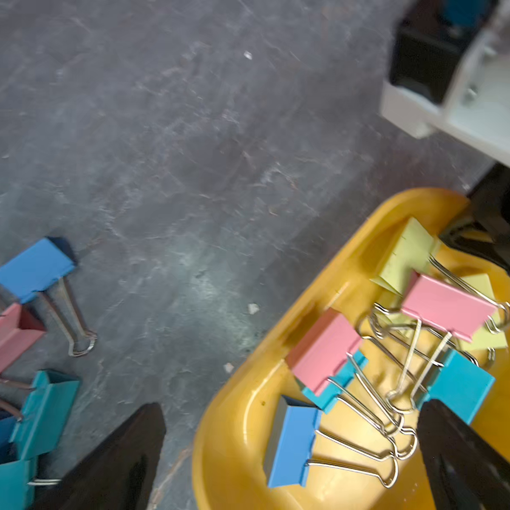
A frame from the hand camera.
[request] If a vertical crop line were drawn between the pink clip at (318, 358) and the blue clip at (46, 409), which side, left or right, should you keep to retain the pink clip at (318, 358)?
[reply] Right
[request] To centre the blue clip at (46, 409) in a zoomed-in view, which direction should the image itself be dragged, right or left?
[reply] Right
